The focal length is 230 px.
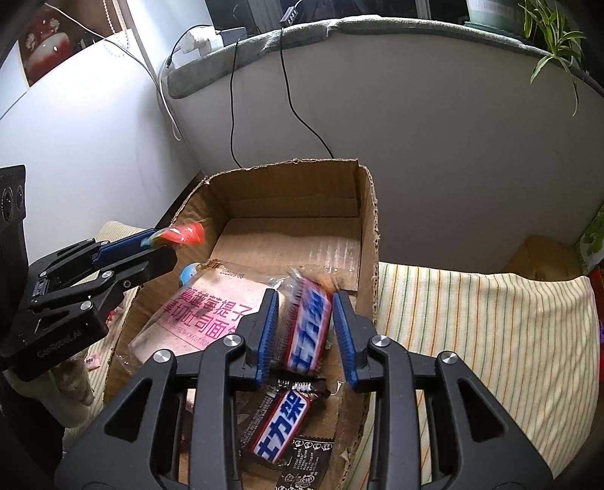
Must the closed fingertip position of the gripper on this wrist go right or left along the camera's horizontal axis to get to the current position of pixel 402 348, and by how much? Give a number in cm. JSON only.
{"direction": "right", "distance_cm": 3.4}

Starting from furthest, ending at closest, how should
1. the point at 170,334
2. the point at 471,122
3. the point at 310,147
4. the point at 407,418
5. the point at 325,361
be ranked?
the point at 310,147, the point at 471,122, the point at 325,361, the point at 170,334, the point at 407,418

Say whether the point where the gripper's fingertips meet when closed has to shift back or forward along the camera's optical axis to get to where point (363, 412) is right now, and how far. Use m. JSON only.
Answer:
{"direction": "back", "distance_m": 0.053}

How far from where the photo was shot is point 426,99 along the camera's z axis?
0.974 ft

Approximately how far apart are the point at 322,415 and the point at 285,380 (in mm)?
36

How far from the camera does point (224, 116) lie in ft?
1.473

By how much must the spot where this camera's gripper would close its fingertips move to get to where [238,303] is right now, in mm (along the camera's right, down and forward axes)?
(-41, 4, 6)

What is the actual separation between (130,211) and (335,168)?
52.7cm

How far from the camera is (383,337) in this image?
0.077 meters

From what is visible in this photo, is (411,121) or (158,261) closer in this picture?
(158,261)

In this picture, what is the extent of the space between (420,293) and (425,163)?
1.093ft

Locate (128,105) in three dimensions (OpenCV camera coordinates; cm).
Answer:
(-42.2, -31.9, 37.1)

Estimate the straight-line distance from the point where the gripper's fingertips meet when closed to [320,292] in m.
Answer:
0.023

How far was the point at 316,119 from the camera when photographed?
402 mm

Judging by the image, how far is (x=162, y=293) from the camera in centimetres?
17.3

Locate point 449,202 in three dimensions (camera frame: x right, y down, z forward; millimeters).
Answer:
(320, -78, 436)

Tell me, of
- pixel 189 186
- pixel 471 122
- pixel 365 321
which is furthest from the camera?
pixel 189 186

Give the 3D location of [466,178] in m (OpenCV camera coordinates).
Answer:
(0.328, -0.120, 0.376)

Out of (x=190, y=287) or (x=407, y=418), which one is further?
(x=190, y=287)

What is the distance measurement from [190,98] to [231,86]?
133 mm

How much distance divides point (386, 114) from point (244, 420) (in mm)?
447

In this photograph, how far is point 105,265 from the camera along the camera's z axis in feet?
0.400

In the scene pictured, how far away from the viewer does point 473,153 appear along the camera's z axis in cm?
32.9

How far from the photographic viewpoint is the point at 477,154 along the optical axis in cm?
32.7

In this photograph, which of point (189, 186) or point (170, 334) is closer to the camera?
point (170, 334)

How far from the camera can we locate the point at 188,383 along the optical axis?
0.200 ft

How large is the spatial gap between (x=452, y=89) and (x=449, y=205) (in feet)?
0.858
